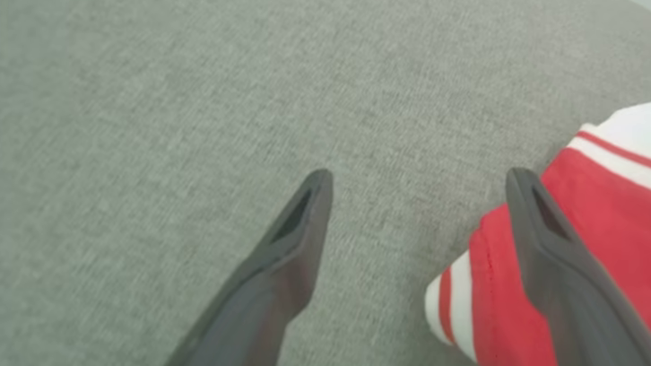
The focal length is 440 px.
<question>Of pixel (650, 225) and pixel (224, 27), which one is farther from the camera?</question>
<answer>Pixel (224, 27).</answer>
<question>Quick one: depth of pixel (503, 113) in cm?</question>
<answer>18.2cm.</answer>
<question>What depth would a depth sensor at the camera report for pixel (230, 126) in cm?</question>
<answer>16.1cm.</answer>
